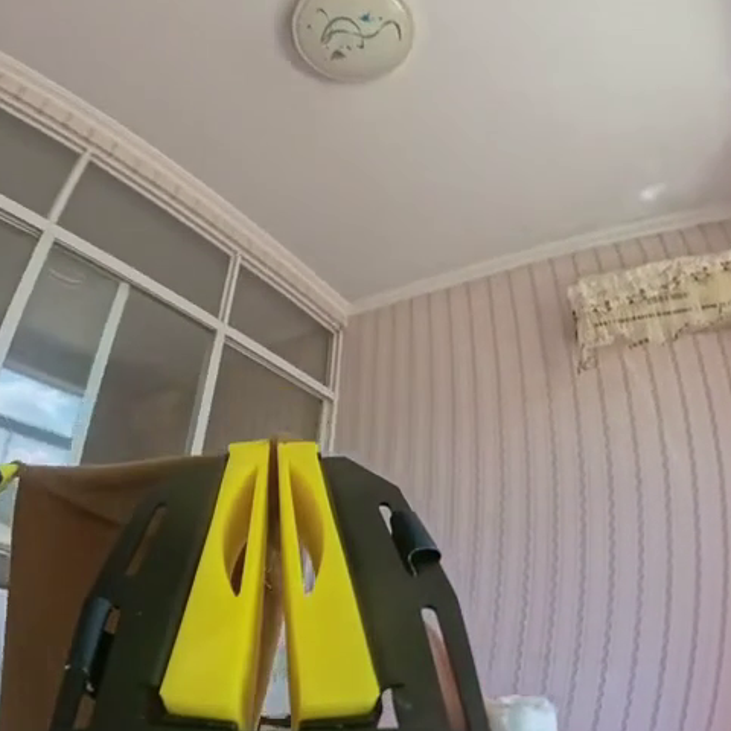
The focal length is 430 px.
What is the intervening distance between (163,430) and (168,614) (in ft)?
6.117

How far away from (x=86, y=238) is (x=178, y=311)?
0.528m

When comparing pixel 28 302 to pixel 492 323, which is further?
pixel 492 323

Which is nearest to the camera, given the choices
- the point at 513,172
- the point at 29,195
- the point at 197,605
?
the point at 197,605

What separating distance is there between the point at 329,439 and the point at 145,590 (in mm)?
2469

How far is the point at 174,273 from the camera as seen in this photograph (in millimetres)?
1807

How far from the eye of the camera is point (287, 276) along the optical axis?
7.441 feet

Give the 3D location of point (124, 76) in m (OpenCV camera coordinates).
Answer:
(-0.829, -1.152, 1.277)

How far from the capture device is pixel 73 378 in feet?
4.607

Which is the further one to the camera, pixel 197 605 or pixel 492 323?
pixel 492 323

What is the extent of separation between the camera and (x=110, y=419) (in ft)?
4.952

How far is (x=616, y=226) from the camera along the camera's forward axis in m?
1.834

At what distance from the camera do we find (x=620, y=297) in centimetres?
165.5

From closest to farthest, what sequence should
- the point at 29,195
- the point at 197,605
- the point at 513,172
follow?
the point at 197,605 → the point at 29,195 → the point at 513,172

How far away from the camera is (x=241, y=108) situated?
1478 mm

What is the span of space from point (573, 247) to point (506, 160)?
1.865 ft

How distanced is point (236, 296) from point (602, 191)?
1.765 metres

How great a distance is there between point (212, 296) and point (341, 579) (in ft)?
6.760

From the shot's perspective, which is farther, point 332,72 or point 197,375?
point 197,375

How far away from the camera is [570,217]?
1845mm

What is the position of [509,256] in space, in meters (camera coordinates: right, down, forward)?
(0.731, -0.553, 2.123)

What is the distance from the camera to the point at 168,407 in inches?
68.40

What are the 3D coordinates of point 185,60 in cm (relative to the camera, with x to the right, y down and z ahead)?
(-56.9, -113.4, 126.0)
